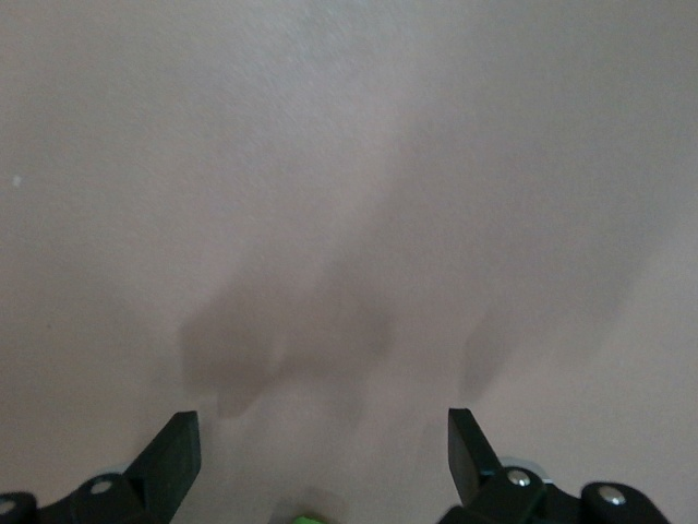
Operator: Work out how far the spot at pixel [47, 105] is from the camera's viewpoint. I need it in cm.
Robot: 15.0 cm
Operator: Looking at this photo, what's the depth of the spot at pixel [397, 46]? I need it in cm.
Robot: 15.2 cm
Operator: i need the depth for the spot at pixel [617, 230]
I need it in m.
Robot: 0.165 m
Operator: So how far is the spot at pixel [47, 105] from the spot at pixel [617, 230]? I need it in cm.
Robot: 22.0 cm
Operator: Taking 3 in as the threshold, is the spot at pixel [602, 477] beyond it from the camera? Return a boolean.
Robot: true
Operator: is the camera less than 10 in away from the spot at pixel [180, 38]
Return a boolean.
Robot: true
